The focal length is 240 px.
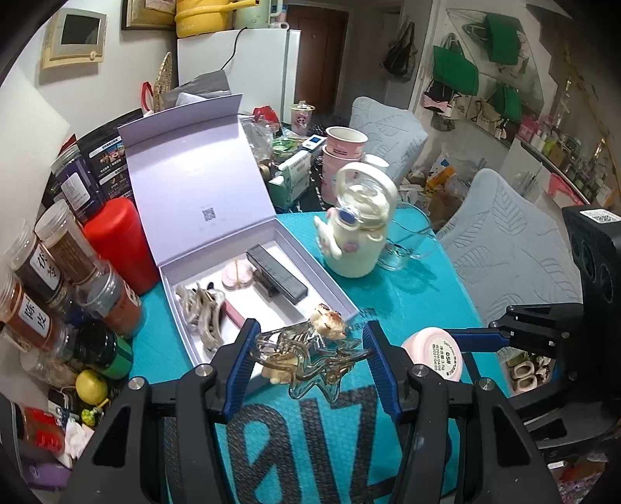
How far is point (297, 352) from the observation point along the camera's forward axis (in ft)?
0.314

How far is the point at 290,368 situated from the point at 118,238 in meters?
0.323

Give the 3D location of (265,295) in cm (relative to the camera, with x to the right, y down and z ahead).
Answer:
(-7.0, 5.3, 37.3)

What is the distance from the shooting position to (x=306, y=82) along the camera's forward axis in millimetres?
3010

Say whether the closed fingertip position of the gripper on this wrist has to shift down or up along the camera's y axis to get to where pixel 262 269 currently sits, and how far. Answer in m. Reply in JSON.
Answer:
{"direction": "up", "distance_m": 0.025}

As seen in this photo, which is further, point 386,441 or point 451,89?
point 451,89

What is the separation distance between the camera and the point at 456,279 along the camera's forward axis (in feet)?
1.434

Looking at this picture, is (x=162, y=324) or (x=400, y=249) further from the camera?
(x=400, y=249)

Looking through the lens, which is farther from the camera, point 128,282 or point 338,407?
point 128,282

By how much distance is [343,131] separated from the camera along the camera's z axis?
46.8cm

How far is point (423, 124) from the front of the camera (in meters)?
1.614

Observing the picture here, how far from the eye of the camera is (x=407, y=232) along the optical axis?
1.161 feet

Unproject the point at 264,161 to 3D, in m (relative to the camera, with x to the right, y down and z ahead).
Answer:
(-0.107, -0.243, 0.528)

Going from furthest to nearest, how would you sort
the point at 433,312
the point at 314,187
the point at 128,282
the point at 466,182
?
the point at 466,182 → the point at 314,187 → the point at 433,312 → the point at 128,282

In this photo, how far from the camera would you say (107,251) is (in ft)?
0.828

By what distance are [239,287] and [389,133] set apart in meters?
0.675

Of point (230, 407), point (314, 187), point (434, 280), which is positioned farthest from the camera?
point (314, 187)

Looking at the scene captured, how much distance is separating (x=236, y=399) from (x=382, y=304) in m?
0.349

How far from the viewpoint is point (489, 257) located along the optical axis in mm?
456

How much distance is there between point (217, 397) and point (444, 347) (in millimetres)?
140

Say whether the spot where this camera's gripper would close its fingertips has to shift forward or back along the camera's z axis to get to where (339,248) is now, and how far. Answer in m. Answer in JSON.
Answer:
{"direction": "forward", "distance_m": 0.204}

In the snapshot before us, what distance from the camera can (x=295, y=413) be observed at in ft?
0.871

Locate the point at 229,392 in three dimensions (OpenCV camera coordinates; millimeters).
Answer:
(-27, 44, 69)

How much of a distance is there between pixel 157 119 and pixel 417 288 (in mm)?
550

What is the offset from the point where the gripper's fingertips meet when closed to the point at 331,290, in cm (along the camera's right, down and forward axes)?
(3.3, 0.7, 22.0)

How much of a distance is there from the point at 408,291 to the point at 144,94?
3.189 feet

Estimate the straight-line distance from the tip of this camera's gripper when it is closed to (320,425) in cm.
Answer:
21.8
